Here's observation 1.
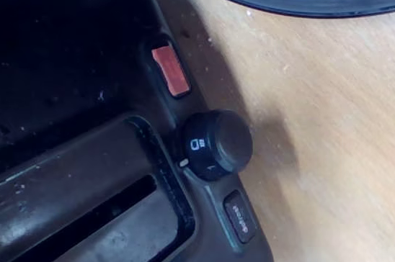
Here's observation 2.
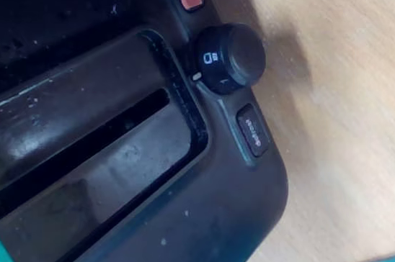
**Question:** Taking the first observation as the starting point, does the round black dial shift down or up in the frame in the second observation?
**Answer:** up

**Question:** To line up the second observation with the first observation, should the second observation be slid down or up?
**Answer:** down

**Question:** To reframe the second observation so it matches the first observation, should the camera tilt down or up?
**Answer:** up

